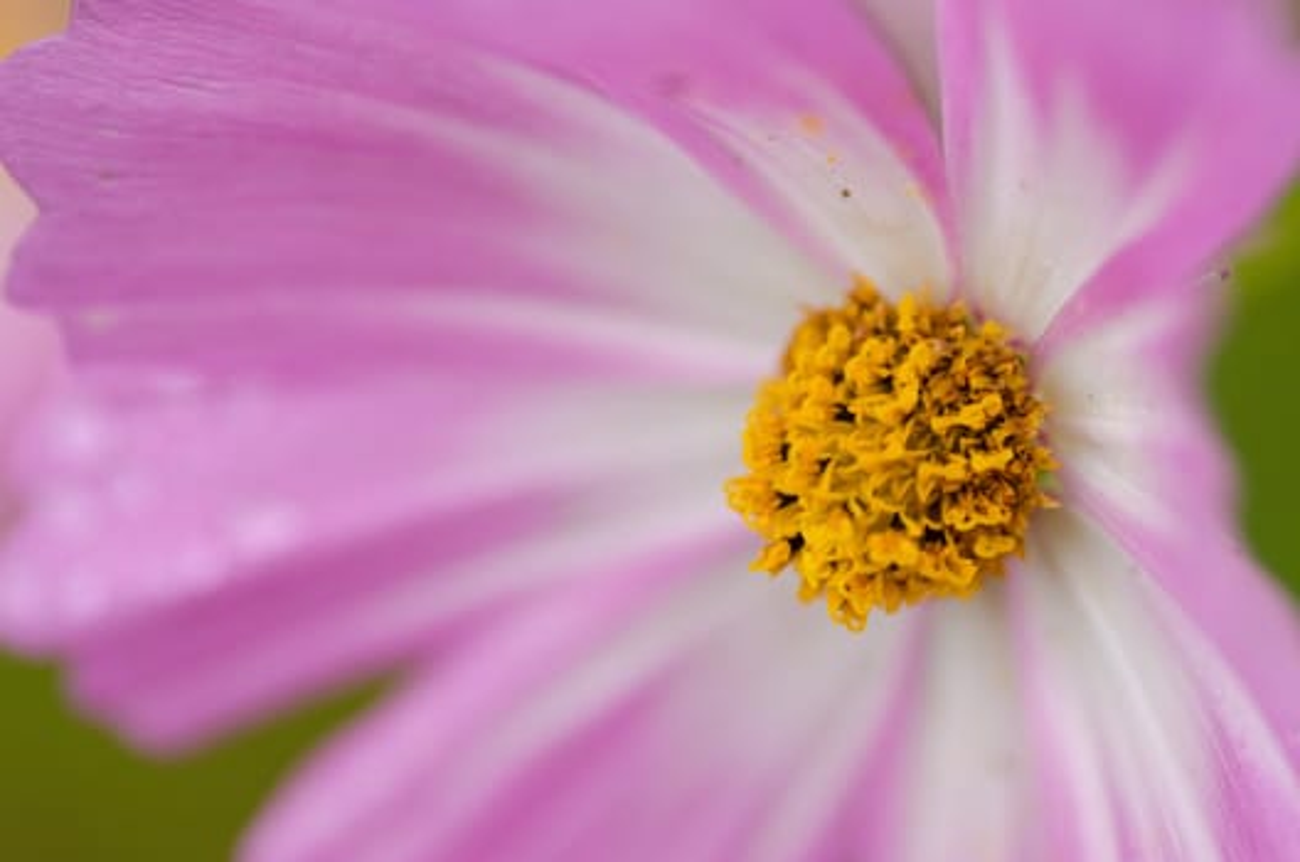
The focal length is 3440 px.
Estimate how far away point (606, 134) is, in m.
0.134
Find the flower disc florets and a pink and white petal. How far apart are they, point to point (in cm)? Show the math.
Flower disc florets: pixel (892, 456), depth ~ 13.0 cm
Pink and white petal: pixel (385, 607), depth ~ 15.6 cm
Offset in the image plane ~ 2.2 cm
Depth offset = 15.6 - 13.0 = 2.6 cm
Straight-line distance = sqrt(offset in the image plane**2 + depth offset**2) = sqrt(2.2**2 + 2.6**2) = 3.4 cm
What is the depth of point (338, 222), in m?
0.136
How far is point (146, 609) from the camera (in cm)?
15.6
